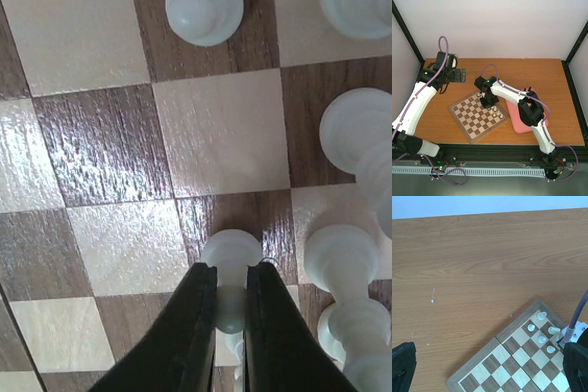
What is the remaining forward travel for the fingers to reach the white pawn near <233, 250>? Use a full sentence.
The along-axis distance from the fingertips to the white pawn near <233, 250> works out to 0.6cm.
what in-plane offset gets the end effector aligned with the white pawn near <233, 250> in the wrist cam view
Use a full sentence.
In the wrist camera view, aligning the jaws with the white pawn near <233, 250> takes a move of 0.0cm to the left and 0.6cm up.
